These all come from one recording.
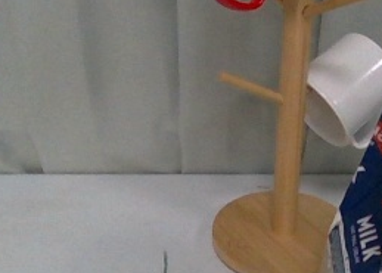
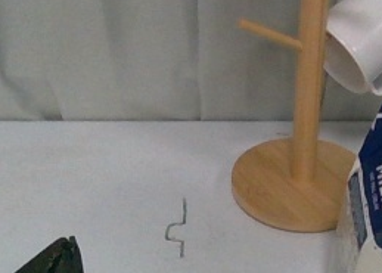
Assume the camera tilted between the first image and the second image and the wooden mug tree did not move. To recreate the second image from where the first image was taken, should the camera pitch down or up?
down
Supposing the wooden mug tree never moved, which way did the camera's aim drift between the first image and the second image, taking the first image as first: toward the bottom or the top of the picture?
the bottom
